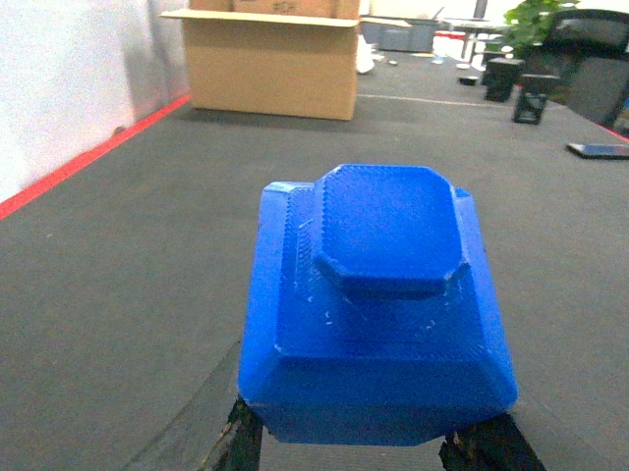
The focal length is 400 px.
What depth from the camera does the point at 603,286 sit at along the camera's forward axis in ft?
1.664

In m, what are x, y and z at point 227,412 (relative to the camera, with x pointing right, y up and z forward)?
(-0.016, -0.029, 0.067)

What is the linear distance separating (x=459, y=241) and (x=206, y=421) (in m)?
0.051

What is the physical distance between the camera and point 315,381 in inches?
2.57

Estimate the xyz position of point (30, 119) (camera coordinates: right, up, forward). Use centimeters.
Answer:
(-50.7, 21.9, 68.5)

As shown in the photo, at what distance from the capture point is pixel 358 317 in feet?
0.214

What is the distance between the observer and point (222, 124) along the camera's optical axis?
3.370 ft

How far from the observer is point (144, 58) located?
40.50 inches

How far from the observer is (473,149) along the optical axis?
96.4 cm

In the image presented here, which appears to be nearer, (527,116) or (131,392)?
(131,392)

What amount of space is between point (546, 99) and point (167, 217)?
3.669 ft

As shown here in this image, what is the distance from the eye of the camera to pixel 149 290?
17.99 inches

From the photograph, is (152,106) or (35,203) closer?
(35,203)

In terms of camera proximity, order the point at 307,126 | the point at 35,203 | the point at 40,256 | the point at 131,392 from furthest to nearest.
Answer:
the point at 307,126, the point at 35,203, the point at 40,256, the point at 131,392

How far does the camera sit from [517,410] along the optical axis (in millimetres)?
70

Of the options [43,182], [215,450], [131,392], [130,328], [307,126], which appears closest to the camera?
[215,450]

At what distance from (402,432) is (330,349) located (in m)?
0.031

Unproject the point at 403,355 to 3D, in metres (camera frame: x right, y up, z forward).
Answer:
(0.013, -0.018, 0.064)

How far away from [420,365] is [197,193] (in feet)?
2.189

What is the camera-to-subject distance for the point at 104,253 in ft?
1.693

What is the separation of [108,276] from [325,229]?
0.490 m

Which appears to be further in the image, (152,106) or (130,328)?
(152,106)

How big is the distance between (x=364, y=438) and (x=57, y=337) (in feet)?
1.361
